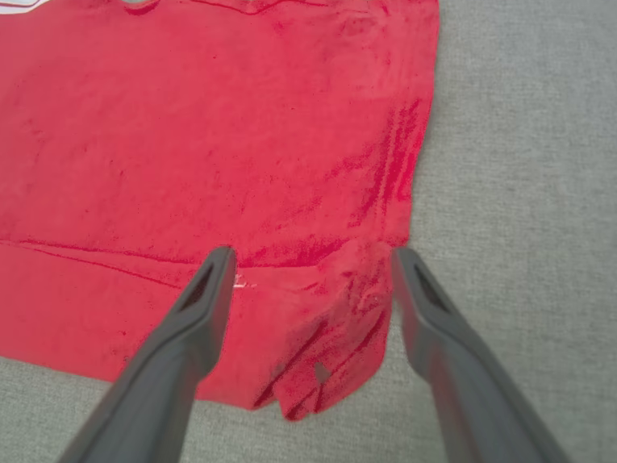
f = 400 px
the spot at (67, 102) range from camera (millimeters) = 260
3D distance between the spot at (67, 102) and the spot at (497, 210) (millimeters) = 273
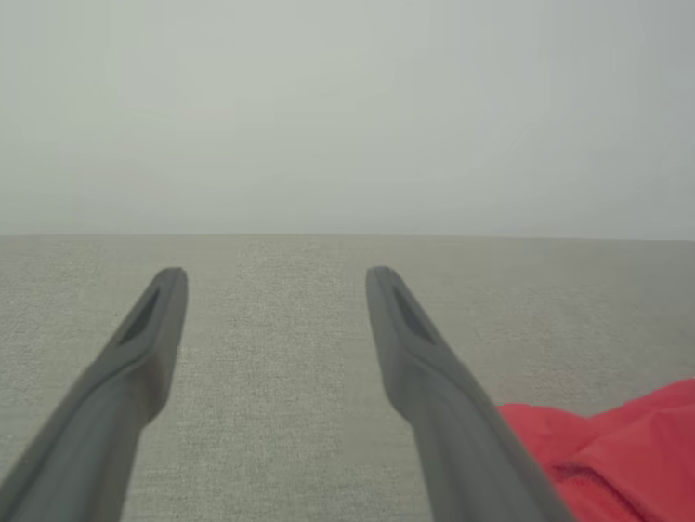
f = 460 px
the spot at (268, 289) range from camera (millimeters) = 372
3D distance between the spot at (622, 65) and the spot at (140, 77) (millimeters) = 639
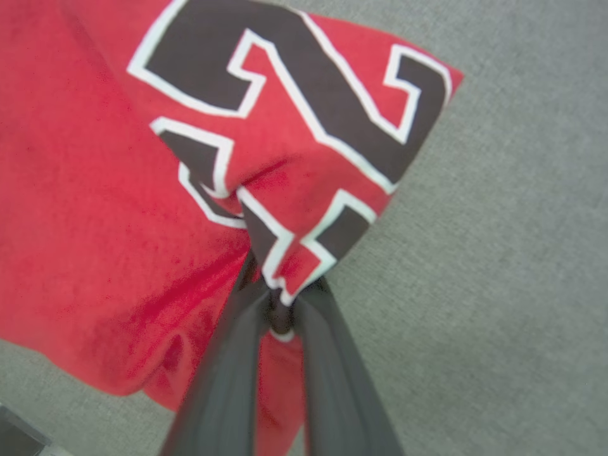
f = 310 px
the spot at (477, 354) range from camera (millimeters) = 146
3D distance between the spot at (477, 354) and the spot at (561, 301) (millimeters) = 51
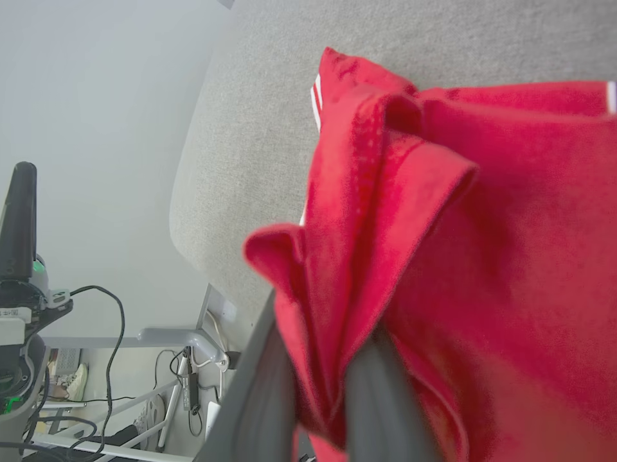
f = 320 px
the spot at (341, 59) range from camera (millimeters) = 186
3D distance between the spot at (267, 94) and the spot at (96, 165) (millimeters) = 514
